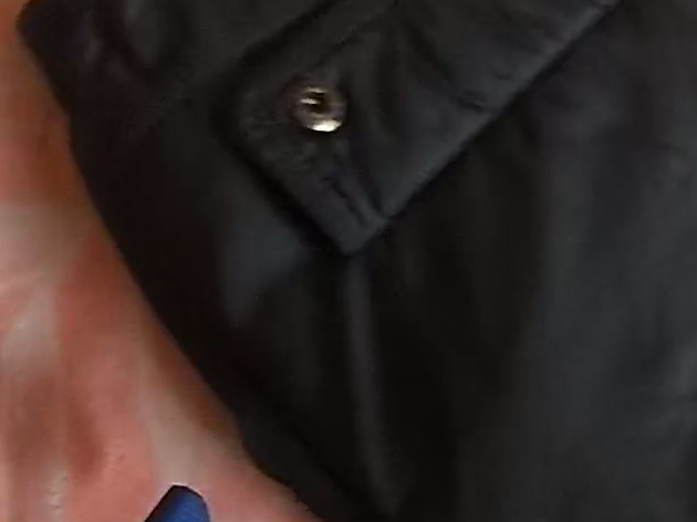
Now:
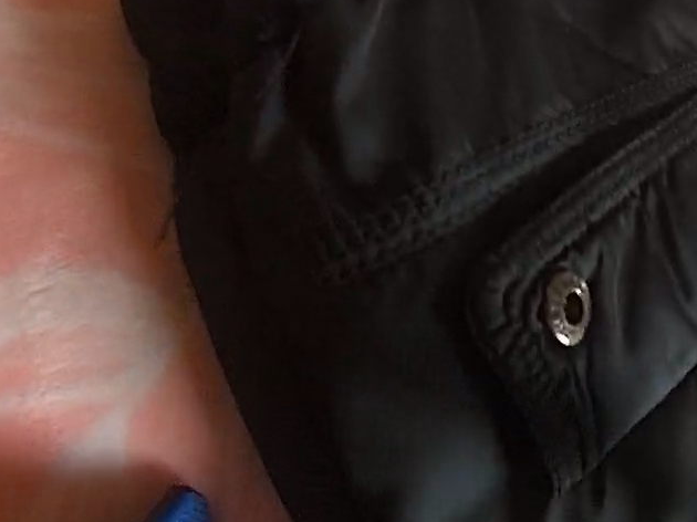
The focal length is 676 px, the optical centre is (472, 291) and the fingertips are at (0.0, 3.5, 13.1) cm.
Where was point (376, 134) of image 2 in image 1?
[155, 35]
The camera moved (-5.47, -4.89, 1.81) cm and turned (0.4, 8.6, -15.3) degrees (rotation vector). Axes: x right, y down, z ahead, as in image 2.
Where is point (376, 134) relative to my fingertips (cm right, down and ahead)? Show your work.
In image 1: (155, 35)
Lens distortion: too large to triangulate
Depth: about 10.0 cm
Right of the camera = (x - centre x) * depth / focal length = (376 - 472) * 10.0 / 676 = -1.4 cm
Down from the camera = (y - centre y) * depth / focal length = (134 - 291) * 10.0 / 676 = -2.3 cm
From the fingertips = (right, down, depth) - fingertips = (-1.4, -2.3, 10.0) - (0.0, 3.5, 13.1) = (-1.4, -5.8, -3.1) cm
If I closed now, would that point be between the fingertips? no
